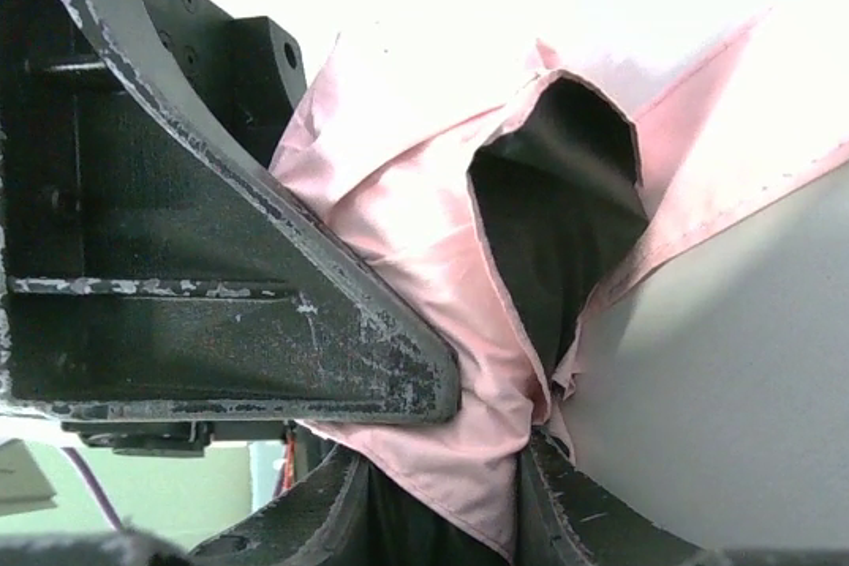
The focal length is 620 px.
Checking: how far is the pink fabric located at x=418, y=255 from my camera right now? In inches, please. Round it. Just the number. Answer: 5
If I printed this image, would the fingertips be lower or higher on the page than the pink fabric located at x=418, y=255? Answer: Lower
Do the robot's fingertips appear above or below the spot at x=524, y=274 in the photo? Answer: Below
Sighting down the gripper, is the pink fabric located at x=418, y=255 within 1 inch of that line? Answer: No
